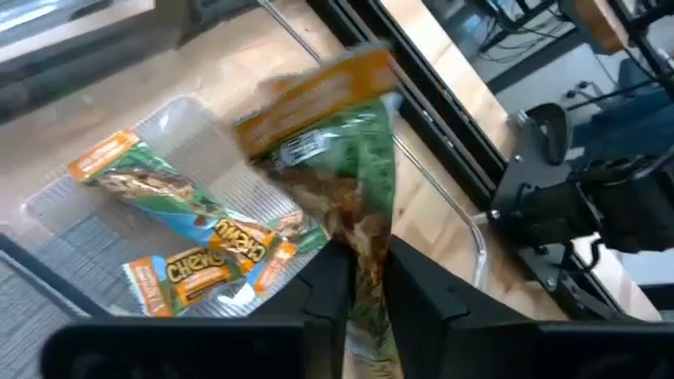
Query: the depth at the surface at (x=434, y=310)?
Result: around 63 mm
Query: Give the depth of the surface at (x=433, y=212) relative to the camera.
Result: around 342 mm
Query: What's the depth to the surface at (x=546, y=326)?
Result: around 36 mm
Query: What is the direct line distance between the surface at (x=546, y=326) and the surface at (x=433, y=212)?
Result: around 314 mm
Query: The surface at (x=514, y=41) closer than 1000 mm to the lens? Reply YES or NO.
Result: NO
